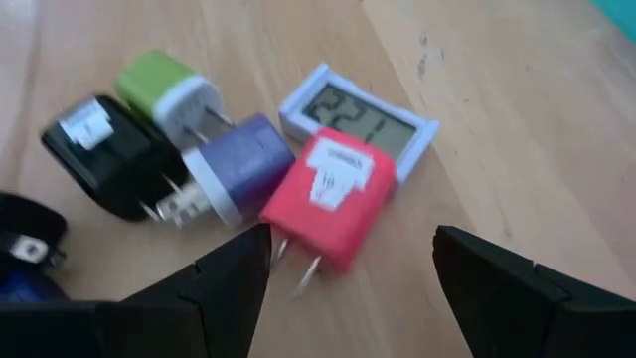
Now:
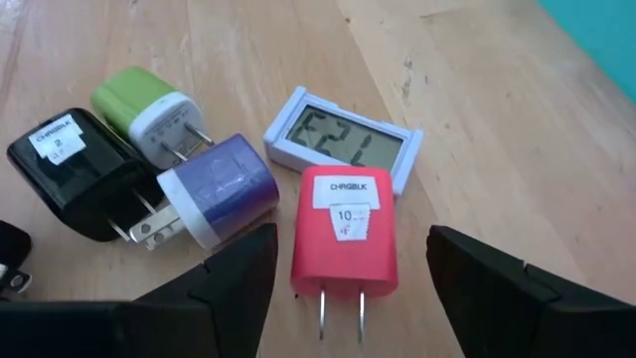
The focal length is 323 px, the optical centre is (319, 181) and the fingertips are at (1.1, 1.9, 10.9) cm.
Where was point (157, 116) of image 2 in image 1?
[178, 100]
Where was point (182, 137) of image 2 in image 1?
[202, 119]
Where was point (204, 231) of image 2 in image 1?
[228, 208]
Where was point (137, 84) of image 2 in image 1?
[157, 68]
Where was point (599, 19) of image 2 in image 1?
out of view
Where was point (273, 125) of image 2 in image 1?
[289, 100]
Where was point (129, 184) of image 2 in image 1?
[156, 166]
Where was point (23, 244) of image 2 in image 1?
[58, 224]
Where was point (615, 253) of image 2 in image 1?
out of view
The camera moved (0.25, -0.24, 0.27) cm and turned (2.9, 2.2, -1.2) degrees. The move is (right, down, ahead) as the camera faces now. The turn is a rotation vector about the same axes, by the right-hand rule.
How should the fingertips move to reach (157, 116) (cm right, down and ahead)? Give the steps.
Match in image 1: (178, 100)
Lens distortion: small
With the camera's turn undone = (178, 100) rotated by (-2.9, -2.2, 1.2) degrees = (166, 113)
Parallax in x = 166 - 157 = 9 px, too small to triangulate
Estimated depth ≈ 12.4 cm
Right of the camera = (x - centre x) × depth / focal length = (157 - 319) × 12.4 / 323 = -6.2 cm
Down from the camera = (y - centre y) × depth / focal length = (116 - 181) × 12.4 / 323 = -2.5 cm
Offset = (right, down, depth) - fingertips = (-6.2, -2.5, 12.4) - (1.1, 1.9, 10.9) = (-7.3, -4.4, 1.5) cm
Between the fingers? no
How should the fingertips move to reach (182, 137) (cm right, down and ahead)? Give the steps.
Match in image 1: (202, 119)
Lens distortion: small
With the camera's turn undone = (202, 119) rotated by (-2.9, -2.2, 1.2) degrees = (190, 132)
Parallax in x = 190 - 182 = 8 px, too small to triangulate
Estimated depth ≈ 13.7 cm
Right of the camera = (x - centre x) × depth / focal length = (182 - 319) × 13.7 / 323 = -5.8 cm
Down from the camera = (y - centre y) × depth / focal length = (137 - 181) × 13.7 / 323 = -1.9 cm
Offset = (right, down, depth) - fingertips = (-5.8, -1.9, 13.7) - (1.1, 1.9, 10.9) = (-6.9, -3.8, 2.8) cm
Between the fingers? no
